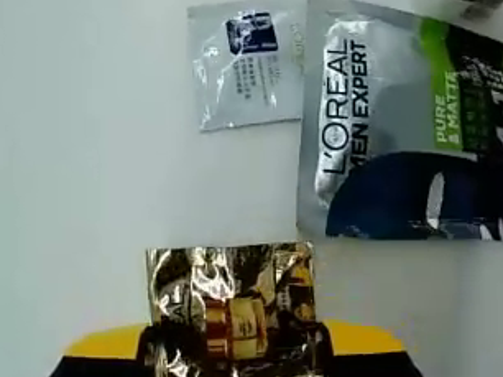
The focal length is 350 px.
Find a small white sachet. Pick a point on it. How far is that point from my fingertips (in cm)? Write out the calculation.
Where the fingertips would meet: at (218, 301), depth ≈ 12.4 cm
Small white sachet: at (247, 66), depth ≈ 15.2 cm
Forward = object depth - fingertip depth = 15.2 - 12.4 = 2.8 cm
Right of the fingertips ≈ 1.2 cm
Down from the fingertips ≈ -9.6 cm
Distance = √(forward² + right² + down²) = √(2.8² + 1.2² + (-9.6)²) = 10.1 cm
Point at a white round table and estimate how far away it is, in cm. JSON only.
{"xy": [20, 102], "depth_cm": 15.3}
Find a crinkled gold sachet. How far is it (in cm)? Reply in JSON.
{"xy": [234, 333], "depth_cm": 11.4}
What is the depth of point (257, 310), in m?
0.12
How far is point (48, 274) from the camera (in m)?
0.14
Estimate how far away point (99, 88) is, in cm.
15.3
